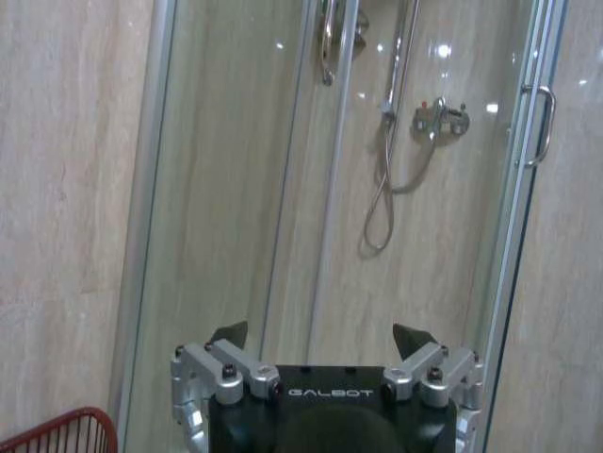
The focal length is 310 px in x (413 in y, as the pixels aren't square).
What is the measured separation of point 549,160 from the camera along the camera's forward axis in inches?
43.46

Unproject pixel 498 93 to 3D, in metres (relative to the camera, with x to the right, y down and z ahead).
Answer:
(0.749, -0.387, 1.196)

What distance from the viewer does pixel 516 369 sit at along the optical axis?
113.8 cm

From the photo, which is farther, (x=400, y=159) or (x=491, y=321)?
(x=400, y=159)

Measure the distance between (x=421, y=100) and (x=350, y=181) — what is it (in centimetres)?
39.2

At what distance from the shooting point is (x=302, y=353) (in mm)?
638

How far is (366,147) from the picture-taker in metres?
1.39

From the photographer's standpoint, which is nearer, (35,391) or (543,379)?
(35,391)

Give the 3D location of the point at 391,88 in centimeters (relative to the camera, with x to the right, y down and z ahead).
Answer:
(37.4, -45.6, 135.3)

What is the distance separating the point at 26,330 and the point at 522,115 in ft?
3.94

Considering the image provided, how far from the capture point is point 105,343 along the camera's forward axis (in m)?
0.73

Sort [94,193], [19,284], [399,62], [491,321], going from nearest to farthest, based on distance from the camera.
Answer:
[19,284] < [94,193] < [491,321] < [399,62]

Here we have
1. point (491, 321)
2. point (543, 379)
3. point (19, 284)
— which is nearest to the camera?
point (19, 284)

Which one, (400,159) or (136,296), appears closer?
(136,296)

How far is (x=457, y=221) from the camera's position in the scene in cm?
123.2

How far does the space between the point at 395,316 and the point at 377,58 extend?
0.86 metres

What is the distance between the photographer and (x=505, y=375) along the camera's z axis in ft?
3.72

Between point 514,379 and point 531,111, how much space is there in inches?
29.87

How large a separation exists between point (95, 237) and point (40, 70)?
0.26 metres

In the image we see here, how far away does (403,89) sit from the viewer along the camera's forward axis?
1.34 meters

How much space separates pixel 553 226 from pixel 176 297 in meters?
1.27

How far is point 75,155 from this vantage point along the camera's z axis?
24.60 inches

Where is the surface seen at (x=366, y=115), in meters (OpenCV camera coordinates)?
(0.275, -0.377, 1.394)
